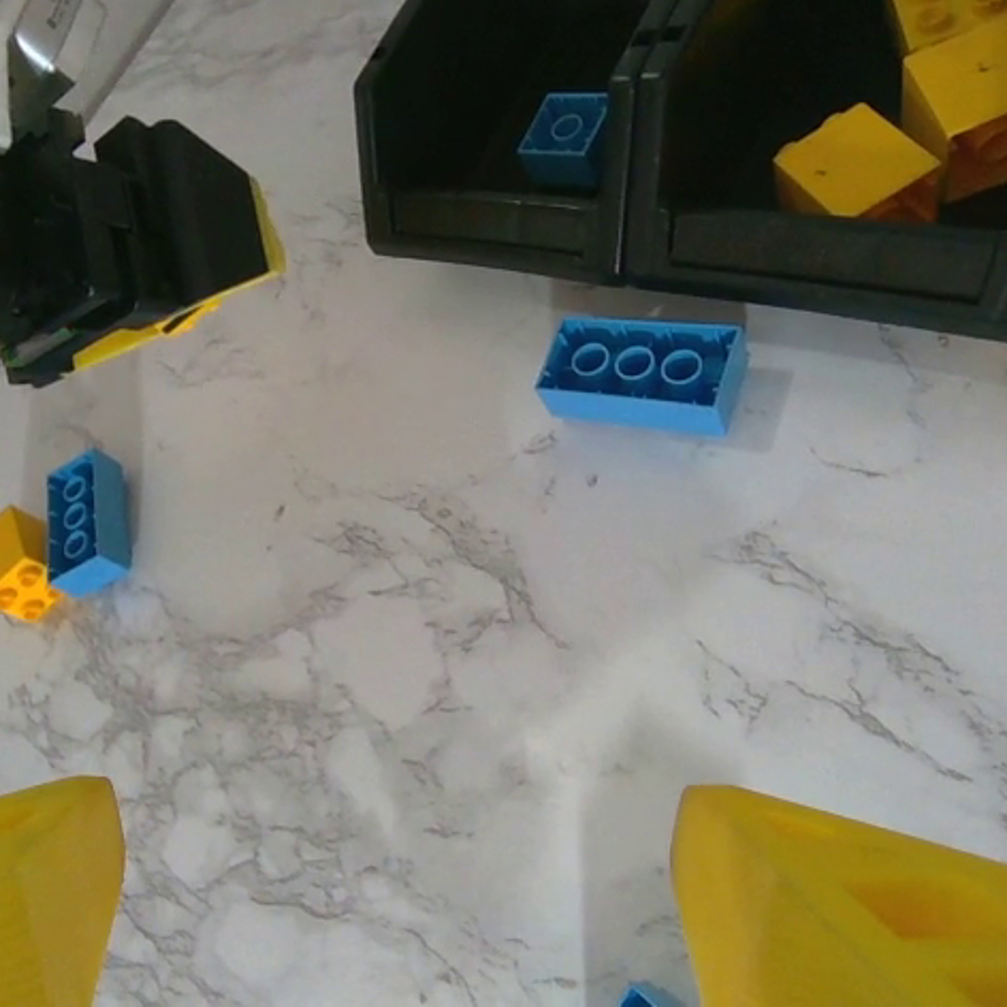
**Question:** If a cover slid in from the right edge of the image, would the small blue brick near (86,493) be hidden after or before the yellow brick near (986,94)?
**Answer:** after

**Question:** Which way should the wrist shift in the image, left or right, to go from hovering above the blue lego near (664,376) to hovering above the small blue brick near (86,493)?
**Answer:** left

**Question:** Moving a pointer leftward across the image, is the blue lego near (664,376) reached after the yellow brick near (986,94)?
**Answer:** yes

